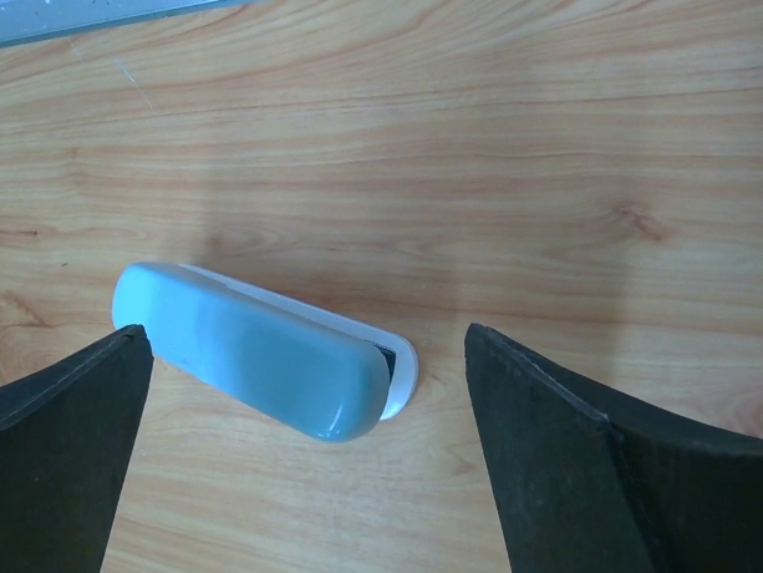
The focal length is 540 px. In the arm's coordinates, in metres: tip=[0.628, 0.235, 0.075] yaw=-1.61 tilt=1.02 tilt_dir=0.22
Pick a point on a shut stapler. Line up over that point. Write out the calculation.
Shut stapler: pixel (252, 351)
Going straight down, the gripper lands at: (285, 338)
Offset right in the picture ≈ -0.010 m
Offset up in the picture ≈ -0.004 m
Picture right, in the arm's axes = (cos(yaw), sin(yaw)) = (cos(-1.61), sin(-1.61)) = (-0.039, -0.999)
Picture up, in the arm's axes = (-sin(yaw), cos(yaw)) = (0.999, -0.039)
Move = offset right * picture right + offset up * picture up = -0.010 * (-0.039, -0.999) + (-0.004) * (0.999, -0.039) = (-0.004, 0.010) m
Goal = tip + move = (0.628, 0.235) + (-0.004, 0.010) = (0.624, 0.245) m
Distance to move = sqrt((-0.004)^2 + 0.010^2) = 0.011 m
Lined up before moving (within 0.02 m)? 0.011 < 0.02, so yes
